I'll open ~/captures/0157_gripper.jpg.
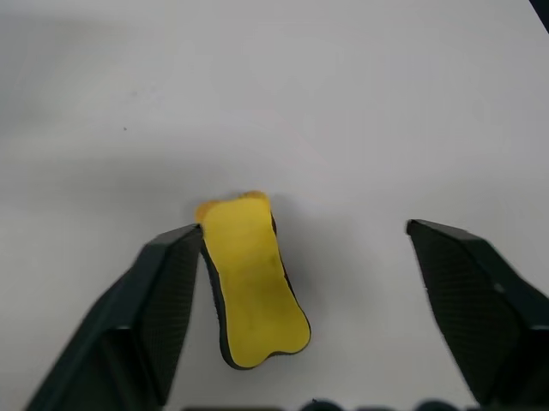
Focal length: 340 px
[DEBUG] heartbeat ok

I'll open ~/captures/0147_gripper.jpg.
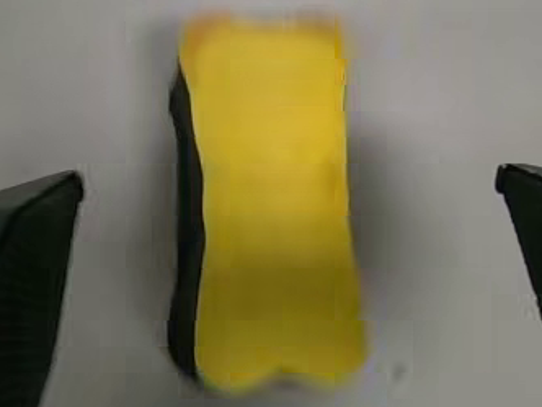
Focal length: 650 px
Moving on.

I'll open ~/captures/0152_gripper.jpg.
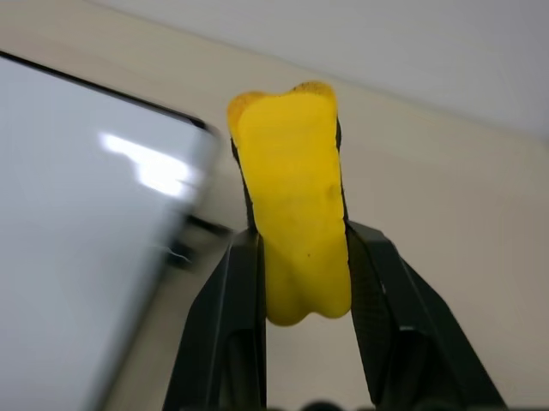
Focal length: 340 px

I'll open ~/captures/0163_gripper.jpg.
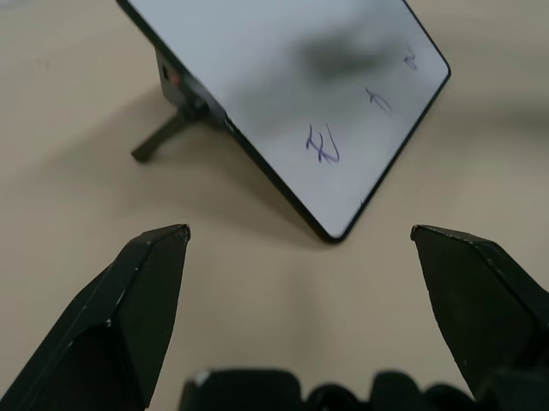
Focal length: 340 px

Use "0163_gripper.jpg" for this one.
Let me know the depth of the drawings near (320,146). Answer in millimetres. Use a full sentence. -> The estimated depth of the drawings near (320,146) from the camera is 220 millimeters.
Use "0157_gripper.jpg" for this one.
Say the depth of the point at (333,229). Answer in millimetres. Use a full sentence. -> The point at (333,229) lies at roughly 179 millimeters from the camera.
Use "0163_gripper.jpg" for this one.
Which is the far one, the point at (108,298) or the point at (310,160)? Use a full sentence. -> Of the point at (108,298) and the point at (310,160), the camera is farther from the point at (310,160).
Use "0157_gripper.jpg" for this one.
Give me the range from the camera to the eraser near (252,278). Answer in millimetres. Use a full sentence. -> The depth at the eraser near (252,278) is 147 millimeters.
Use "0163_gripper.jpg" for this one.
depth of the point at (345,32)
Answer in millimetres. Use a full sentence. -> Looking through the camera, the point at (345,32) is about 264 millimeters away.
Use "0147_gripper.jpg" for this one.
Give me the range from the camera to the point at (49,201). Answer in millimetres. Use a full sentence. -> The distance between the lens and the point at (49,201) is 86 millimeters.
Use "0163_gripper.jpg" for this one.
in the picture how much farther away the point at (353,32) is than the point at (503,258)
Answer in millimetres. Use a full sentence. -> Along the depth axis, the point at (353,32) lies beyond the point at (503,258) by 198 millimeters.
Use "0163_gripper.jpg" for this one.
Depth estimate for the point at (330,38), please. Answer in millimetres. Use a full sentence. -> The point at (330,38) has a depth from the camera of 254 millimeters.
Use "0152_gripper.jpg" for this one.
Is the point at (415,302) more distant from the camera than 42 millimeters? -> Yes
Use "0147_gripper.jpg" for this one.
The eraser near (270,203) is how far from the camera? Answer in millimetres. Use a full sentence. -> The eraser near (270,203) is at a depth of 131 millimeters.
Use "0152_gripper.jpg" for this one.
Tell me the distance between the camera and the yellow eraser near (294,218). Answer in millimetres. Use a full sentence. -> From where the picture was taken, the yellow eraser near (294,218) is about 90 millimeters away.
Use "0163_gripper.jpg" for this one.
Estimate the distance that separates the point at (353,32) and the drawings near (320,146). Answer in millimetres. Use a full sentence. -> The 3D distance between the point at (353,32) and the drawings near (320,146) comes to 119 millimeters.
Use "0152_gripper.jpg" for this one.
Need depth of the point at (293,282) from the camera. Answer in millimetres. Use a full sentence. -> The image puts the point at (293,282) at a depth of 92 millimeters.
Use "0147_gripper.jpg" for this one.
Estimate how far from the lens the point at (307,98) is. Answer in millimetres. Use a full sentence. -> The point at (307,98) has a depth from the camera of 136 millimeters.
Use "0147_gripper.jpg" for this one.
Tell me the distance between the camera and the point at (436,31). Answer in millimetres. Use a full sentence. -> Seen from the camera, the point at (436,31) lies at a depth of 168 millimeters.
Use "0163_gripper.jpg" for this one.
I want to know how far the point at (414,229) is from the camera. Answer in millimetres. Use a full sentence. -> Relative to the camera, the point at (414,229) sits at a depth of 104 millimeters.
